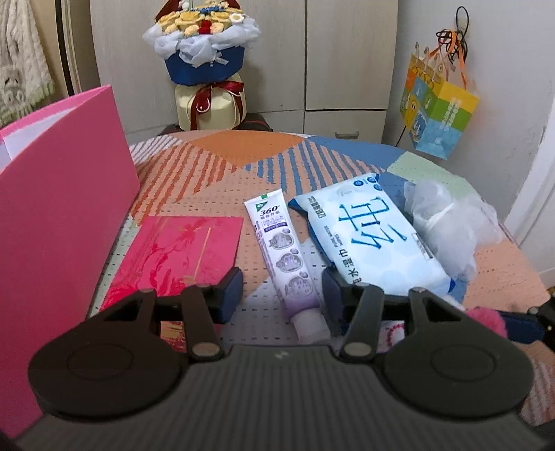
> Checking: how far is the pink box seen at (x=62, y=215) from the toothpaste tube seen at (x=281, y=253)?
14.4 centimetres
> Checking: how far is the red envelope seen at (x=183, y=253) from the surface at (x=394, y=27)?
98.8 centimetres
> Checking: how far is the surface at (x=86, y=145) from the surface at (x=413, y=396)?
21.4 centimetres
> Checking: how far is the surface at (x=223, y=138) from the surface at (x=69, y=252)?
26.2 centimetres
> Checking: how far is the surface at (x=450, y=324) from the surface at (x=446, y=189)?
13.9 centimetres
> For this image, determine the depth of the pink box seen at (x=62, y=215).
11.9 centimetres
